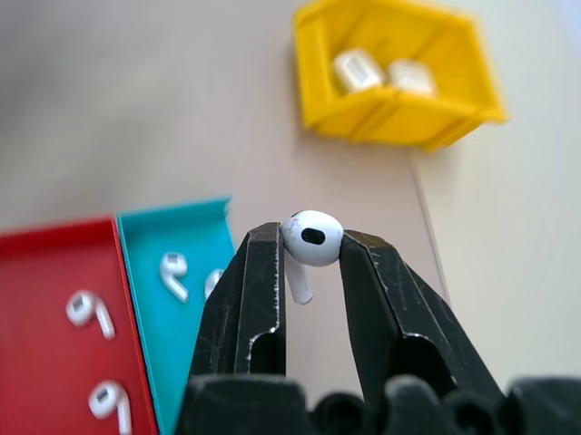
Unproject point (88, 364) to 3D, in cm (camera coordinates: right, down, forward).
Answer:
(-10.6, 8.0, 19.1)

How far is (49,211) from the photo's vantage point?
20.7cm

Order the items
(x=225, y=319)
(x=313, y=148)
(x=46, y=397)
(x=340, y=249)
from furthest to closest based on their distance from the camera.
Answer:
(x=313, y=148)
(x=46, y=397)
(x=340, y=249)
(x=225, y=319)

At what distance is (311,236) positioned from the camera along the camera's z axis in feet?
0.321

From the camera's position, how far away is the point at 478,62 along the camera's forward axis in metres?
0.316

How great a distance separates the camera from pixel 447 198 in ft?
1.074

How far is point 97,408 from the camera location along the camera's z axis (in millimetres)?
185

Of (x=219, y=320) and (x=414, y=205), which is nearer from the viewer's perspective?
(x=219, y=320)

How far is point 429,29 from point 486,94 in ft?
0.269

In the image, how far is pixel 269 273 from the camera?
70mm

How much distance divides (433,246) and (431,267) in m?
0.020

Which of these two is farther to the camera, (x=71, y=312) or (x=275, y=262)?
(x=71, y=312)

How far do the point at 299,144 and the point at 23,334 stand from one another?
21.3 centimetres

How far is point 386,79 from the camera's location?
334 millimetres

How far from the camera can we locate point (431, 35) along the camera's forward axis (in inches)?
13.20

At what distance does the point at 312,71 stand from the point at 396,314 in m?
0.248

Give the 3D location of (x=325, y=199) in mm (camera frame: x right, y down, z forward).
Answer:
(31, -13, 276)

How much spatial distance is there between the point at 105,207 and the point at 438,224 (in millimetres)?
265

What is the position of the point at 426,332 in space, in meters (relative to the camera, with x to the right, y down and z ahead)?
(0.024, 0.020, 0.061)

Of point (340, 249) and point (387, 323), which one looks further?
point (340, 249)

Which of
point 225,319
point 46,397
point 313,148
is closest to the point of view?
point 225,319

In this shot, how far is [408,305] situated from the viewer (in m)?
0.065

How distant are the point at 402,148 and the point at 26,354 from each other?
0.309 m
